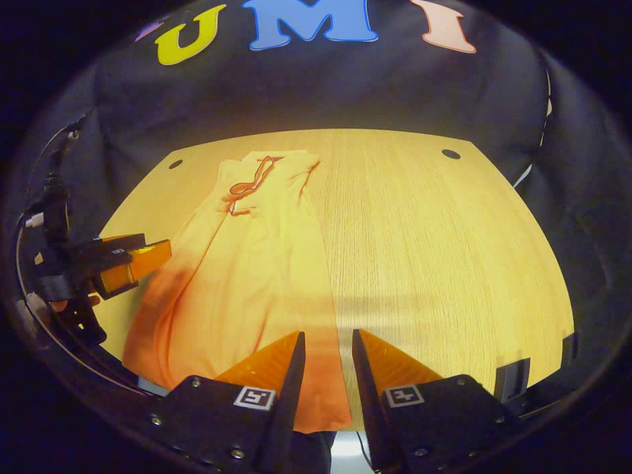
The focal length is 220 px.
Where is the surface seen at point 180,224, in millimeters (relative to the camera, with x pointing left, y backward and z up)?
(262, -359, 30)

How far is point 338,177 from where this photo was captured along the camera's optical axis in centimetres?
40.5

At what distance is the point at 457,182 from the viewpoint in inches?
14.55

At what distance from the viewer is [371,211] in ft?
1.081

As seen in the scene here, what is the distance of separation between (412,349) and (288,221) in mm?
259

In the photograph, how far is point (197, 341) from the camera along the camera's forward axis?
209 millimetres

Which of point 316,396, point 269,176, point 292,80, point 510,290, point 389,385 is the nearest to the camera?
point 389,385

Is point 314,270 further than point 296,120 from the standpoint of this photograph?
No

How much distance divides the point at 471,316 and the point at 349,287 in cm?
16.1

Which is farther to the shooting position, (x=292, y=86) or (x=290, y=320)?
(x=292, y=86)

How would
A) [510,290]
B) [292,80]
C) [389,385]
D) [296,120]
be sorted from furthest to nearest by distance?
[296,120] → [292,80] → [510,290] → [389,385]

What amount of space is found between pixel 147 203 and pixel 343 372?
1.990 feet

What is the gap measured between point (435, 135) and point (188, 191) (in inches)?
29.09

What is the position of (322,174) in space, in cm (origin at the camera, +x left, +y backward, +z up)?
(-1.1, -42.0, 14.4)

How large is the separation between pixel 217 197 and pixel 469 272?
441mm

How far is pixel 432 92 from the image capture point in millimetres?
433

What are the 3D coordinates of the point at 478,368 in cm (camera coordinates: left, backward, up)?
(-18.2, -14.9, -17.0)

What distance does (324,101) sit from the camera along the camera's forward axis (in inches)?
20.90

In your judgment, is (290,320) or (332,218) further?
(332,218)

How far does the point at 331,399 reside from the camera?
160mm

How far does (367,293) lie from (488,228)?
250 millimetres

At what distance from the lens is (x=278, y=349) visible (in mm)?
115

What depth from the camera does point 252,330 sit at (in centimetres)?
21.9
